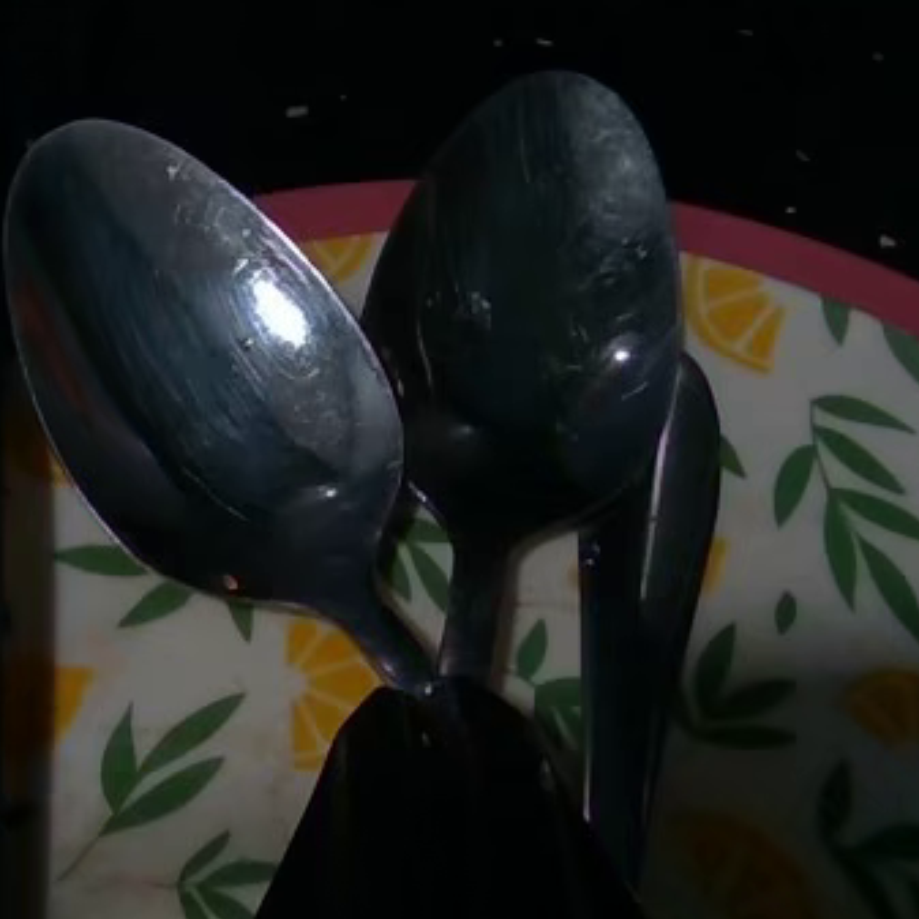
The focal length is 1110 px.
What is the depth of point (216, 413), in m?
0.119
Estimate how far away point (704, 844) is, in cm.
12.5
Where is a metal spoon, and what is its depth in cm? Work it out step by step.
Location: (211, 391)
Opposite edges: (93, 509), (355, 326)
Apparent size = sqrt((355 - 93)^2 + (509 - 326)^2) = 320 px
True size ≈ 3.5 cm
Distance from the camera = focal length * true size / apparent size = 1110 * 3.5 / 320 = 12.1 cm
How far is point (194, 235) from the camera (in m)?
0.120
